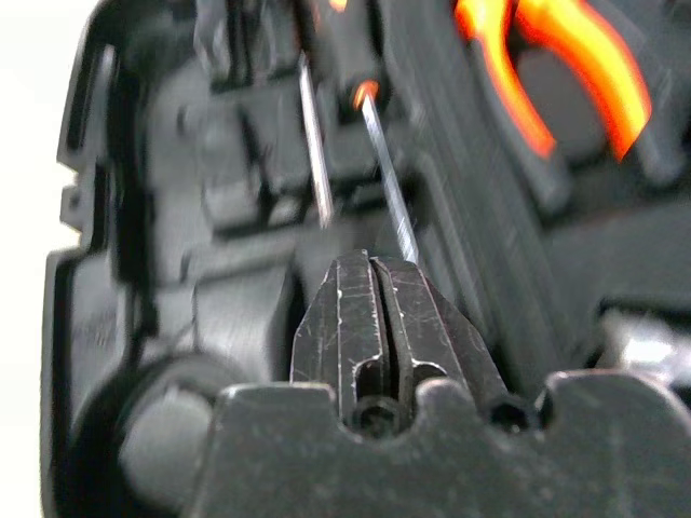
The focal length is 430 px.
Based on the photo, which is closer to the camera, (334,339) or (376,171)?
(334,339)

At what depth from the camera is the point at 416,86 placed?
0.479 feet

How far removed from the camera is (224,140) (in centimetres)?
15.1

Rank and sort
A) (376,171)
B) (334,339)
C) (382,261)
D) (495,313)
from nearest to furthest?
(334,339) → (382,261) → (495,313) → (376,171)

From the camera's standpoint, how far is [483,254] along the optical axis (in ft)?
0.40

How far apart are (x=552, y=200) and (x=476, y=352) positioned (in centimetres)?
7.8

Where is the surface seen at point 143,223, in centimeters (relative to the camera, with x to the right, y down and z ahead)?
(-7.2, -1.2, 15.3)

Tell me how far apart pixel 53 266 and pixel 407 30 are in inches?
5.69

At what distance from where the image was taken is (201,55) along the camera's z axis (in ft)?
0.56

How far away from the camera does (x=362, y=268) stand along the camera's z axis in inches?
3.22

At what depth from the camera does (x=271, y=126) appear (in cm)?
15.4

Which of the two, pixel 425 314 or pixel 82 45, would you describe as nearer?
pixel 425 314

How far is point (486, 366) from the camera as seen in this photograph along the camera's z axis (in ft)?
0.20

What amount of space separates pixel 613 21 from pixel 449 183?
0.08m

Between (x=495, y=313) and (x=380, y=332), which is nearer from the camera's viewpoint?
(x=380, y=332)

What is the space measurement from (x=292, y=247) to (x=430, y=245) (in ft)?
0.14

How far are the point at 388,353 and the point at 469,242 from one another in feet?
0.23

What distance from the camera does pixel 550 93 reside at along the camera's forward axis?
143 millimetres

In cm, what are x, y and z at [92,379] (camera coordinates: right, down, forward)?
(-7.2, 3.6, 12.2)

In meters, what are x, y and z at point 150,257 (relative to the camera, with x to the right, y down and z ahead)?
(-0.067, 0.000, 0.147)

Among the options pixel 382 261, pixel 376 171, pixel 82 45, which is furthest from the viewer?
pixel 82 45

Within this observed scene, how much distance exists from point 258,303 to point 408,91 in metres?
0.09

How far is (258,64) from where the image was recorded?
0.17 m
